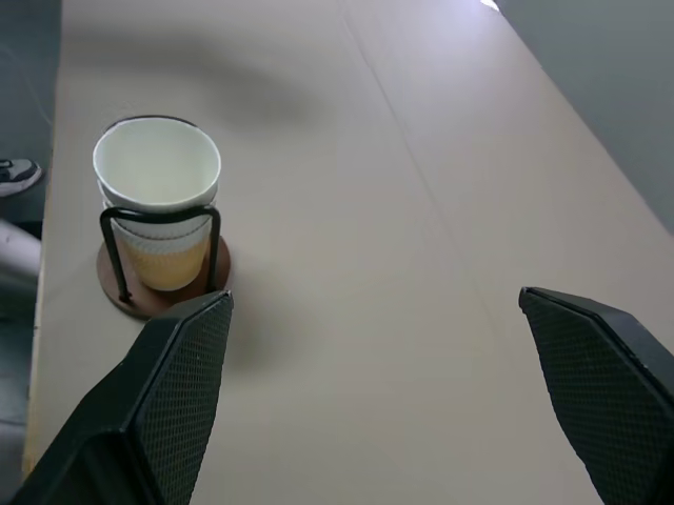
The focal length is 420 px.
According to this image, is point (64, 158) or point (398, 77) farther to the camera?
point (398, 77)

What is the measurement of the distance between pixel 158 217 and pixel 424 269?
28.6 cm

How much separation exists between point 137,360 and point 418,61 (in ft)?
2.326

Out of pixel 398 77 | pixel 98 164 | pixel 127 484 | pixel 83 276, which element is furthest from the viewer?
pixel 398 77

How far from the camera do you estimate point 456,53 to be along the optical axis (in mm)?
729

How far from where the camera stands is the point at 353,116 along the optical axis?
0.537 meters

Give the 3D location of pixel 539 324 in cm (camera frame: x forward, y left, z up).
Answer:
(9.6, -4.8, -1.6)

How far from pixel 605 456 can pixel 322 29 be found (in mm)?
677

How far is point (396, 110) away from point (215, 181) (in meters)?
0.392

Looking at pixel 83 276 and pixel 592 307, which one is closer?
pixel 592 307

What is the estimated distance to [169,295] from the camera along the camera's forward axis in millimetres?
328

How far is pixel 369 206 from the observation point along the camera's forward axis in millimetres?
462

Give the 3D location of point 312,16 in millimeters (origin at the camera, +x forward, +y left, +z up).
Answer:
(643, 28, 371)

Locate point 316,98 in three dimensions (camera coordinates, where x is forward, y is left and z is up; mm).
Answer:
(535, 18, 201)

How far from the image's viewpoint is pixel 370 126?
537mm

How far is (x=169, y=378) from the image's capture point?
0.222 feet

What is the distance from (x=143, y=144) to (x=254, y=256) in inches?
5.80

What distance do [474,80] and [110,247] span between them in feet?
2.120

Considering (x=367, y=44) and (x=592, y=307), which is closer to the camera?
(x=592, y=307)

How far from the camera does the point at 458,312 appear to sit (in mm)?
425

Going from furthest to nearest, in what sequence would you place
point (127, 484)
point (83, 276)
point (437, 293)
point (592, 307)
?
point (437, 293)
point (83, 276)
point (592, 307)
point (127, 484)

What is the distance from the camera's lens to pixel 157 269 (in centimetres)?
29.0

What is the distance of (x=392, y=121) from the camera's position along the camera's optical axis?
21.93 inches
